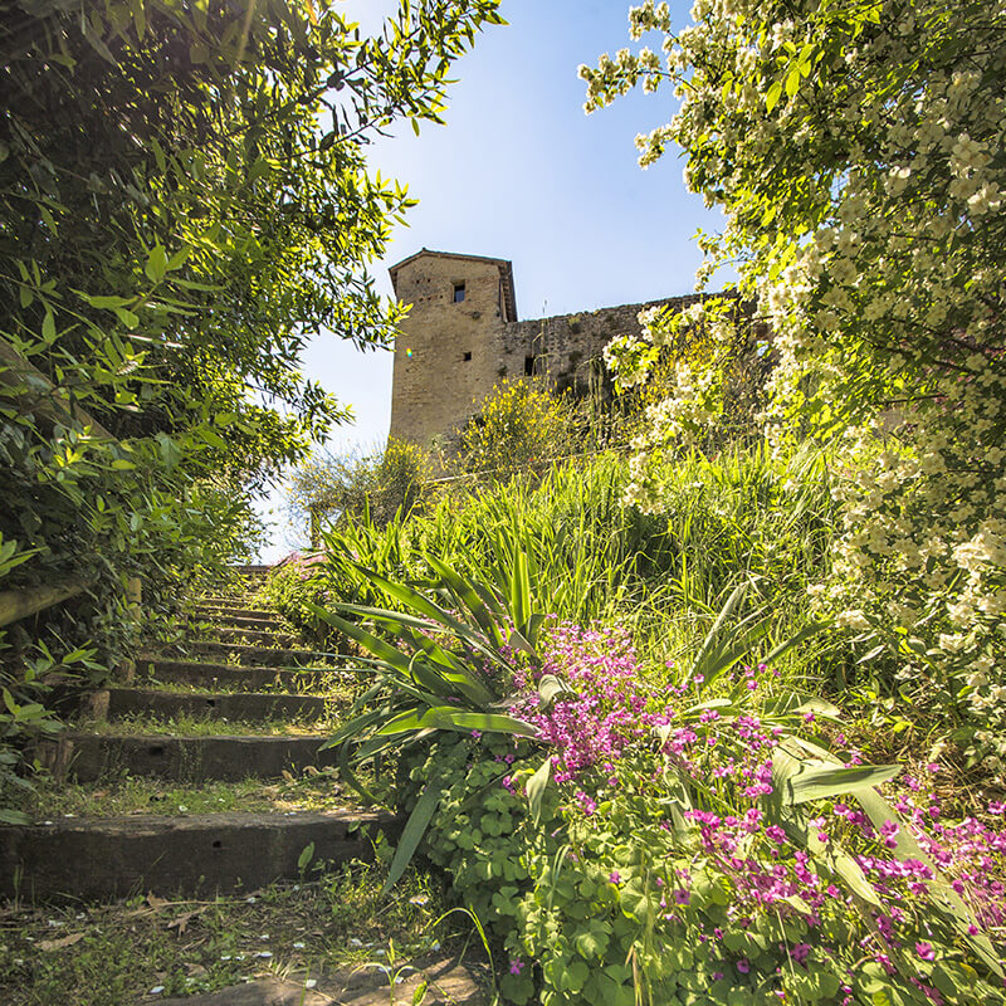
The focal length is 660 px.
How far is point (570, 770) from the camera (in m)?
1.606
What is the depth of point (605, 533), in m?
2.798
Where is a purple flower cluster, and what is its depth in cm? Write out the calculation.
Location: (591, 702)
Edges: (585, 809), (590, 629)
Size in the image = √((590 − 585)² + (809 − 629)²) = 180 px
Physical size ≈ 46.1 cm
Distance from the camera = focal length × physical size ÷ size in the image = 660 × 46.1 ÷ 180 = 169.0 cm
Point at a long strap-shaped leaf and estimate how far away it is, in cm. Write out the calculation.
Location: (457, 722)
Edges: (376, 731), (536, 728)
Size in the image = √((536 − 376)² + (731 − 728)²) = 160 px
Physical size ≈ 40.3 cm
Distance from the camera = focal length × physical size ÷ size in the image = 660 × 40.3 ÷ 160 = 166.2 cm
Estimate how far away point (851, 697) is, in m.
2.039
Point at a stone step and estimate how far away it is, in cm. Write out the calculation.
Location: (181, 756)
Edges: (35, 756), (335, 756)
Size in the image = 335 − 35 = 300 px
Physical size ≈ 103.3 cm
Distance from the camera = focal length × physical size ÷ size in the image = 660 × 103.3 ÷ 300 = 227.3 cm
